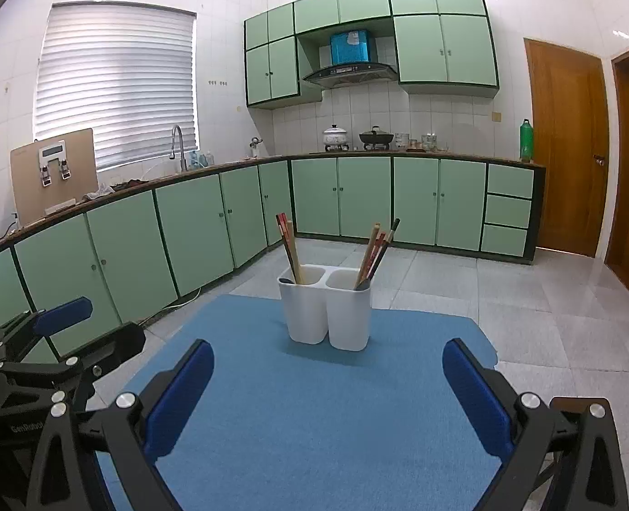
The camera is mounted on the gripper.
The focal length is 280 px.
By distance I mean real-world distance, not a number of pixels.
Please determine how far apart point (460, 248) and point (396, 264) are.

Straight line: 558 mm.

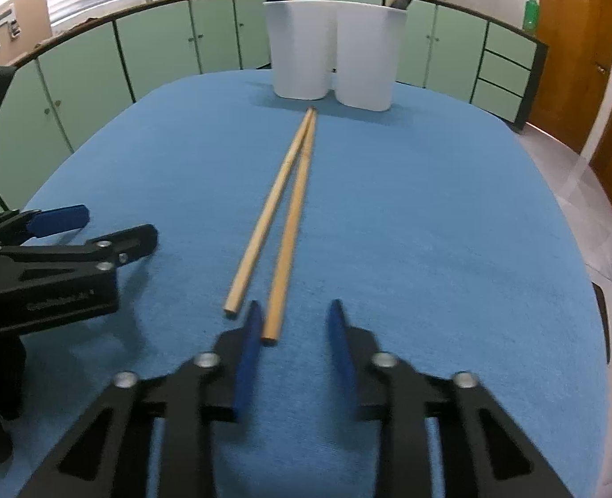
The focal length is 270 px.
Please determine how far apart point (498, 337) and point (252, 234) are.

Straight line: 159 mm.

